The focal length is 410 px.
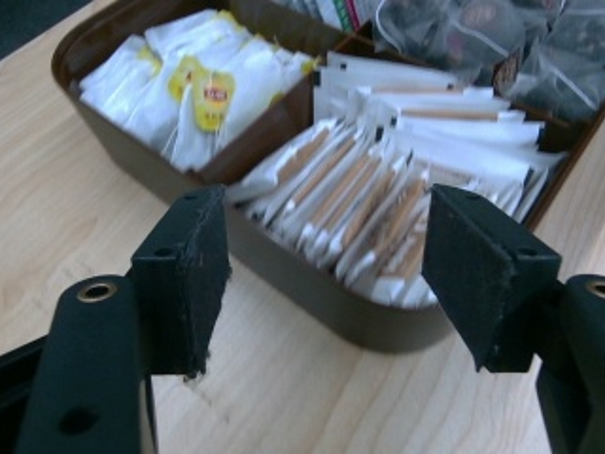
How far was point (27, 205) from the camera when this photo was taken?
24.8 cm

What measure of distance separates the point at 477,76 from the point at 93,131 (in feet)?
0.67

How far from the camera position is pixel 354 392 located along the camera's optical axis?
0.18 m

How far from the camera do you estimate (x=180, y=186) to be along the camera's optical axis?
0.641 ft

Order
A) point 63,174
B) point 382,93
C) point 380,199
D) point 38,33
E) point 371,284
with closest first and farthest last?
1. point 371,284
2. point 380,199
3. point 382,93
4. point 63,174
5. point 38,33

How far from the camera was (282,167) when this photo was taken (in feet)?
0.60

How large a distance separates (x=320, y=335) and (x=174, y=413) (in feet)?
0.24

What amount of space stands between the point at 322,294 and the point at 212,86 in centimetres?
13.0

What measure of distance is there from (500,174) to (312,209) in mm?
82

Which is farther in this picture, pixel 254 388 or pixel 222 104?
pixel 222 104

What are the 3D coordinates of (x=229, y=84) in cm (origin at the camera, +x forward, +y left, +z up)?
(22.5, 4.0, 7.8)

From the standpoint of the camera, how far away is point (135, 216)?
238 millimetres

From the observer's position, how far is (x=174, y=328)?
8.0 centimetres

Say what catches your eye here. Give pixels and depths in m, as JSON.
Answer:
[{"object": "sachets", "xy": [373, 203], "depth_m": 0.170}]

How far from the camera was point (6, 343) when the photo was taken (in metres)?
0.20

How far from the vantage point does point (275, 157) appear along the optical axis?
0.623 ft

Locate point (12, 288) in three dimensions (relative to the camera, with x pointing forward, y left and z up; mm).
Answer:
(220, 157, -33)

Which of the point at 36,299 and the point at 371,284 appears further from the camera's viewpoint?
the point at 36,299
